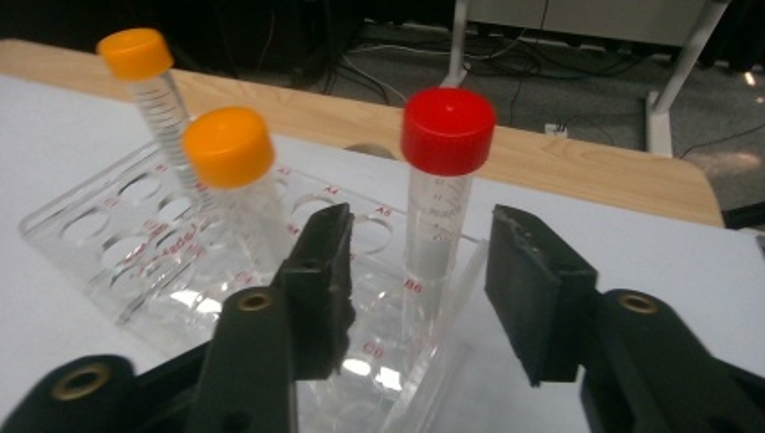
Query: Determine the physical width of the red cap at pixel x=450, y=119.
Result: 1.9 centimetres
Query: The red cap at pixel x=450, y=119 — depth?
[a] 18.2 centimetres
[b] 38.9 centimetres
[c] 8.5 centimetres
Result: c
